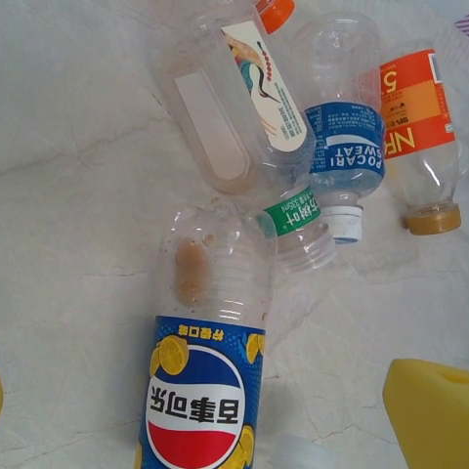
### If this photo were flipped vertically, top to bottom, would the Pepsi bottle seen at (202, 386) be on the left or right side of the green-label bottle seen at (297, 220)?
Left

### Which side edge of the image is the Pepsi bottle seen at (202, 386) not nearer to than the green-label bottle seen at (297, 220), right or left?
Right

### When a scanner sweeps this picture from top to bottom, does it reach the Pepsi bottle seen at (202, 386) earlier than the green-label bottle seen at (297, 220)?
No

